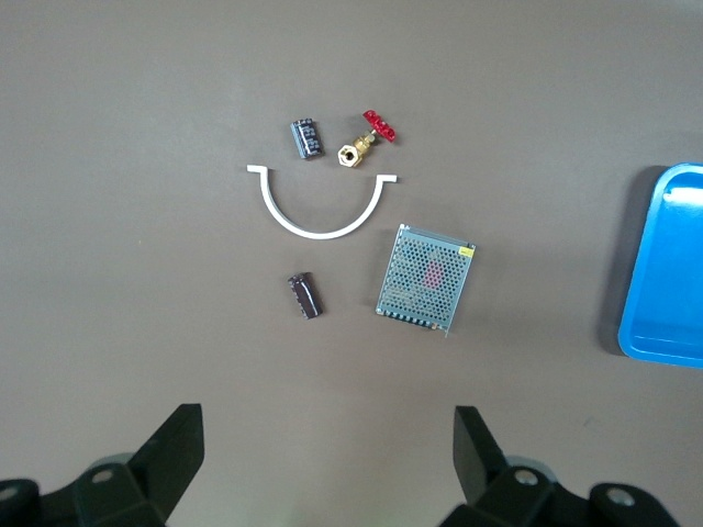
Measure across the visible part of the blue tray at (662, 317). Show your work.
Actual size ≈ 24.6 cm
Edges: (660, 177), (660, 361)
Size in pixels = 361 − 177 = 184 px
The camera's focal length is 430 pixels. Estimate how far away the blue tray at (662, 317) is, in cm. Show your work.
Distance from the camera = focal length × actual size / size in pixels = 430 × 24.6 / 184 = 57.5 cm
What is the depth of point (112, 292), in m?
0.62
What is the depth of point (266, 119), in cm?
57.3
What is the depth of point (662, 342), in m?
0.59
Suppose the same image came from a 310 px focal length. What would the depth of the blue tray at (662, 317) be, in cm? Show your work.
Distance from the camera = focal length × actual size / size in pixels = 310 × 24.6 / 184 = 41.4 cm
